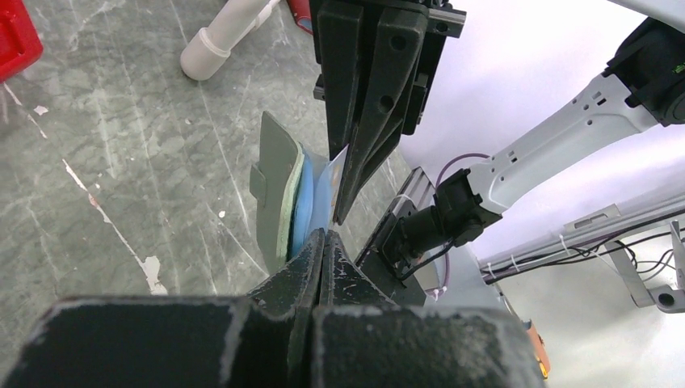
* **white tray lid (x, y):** can't see any white tray lid
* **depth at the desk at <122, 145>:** 262 mm
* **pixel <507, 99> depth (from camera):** 697 mm
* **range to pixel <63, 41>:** 263 mm
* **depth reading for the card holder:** 166 mm
